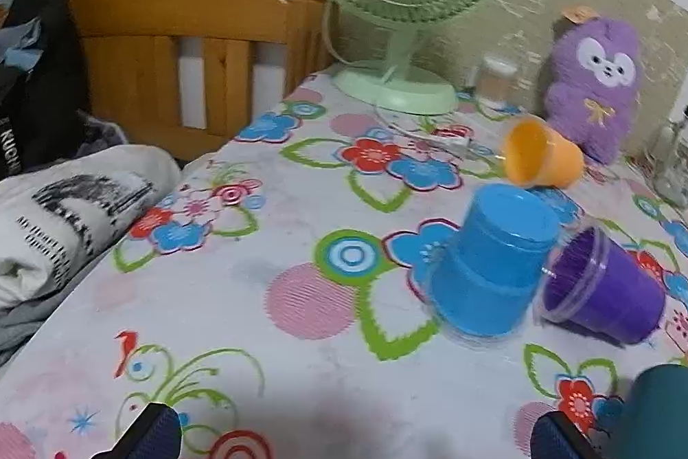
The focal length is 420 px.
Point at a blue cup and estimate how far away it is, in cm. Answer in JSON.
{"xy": [484, 280], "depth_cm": 22.8}
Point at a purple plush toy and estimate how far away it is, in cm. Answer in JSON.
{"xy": [594, 59], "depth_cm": 45.1}
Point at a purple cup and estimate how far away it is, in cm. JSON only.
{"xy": [598, 288], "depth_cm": 23.3}
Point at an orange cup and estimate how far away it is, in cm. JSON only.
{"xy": [537, 152], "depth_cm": 38.0}
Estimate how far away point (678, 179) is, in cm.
45.3
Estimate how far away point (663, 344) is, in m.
0.278
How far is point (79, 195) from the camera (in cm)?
42.0
